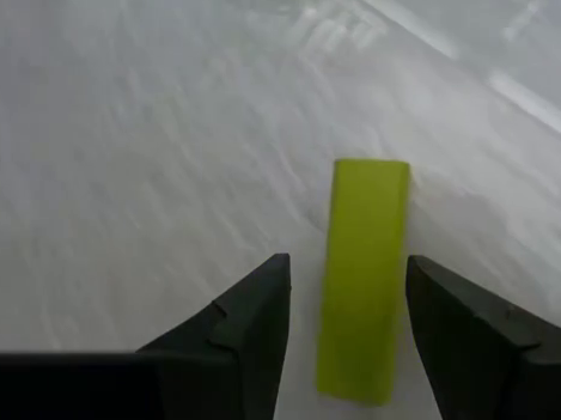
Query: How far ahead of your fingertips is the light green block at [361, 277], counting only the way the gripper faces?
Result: Something like 1.3 centimetres.
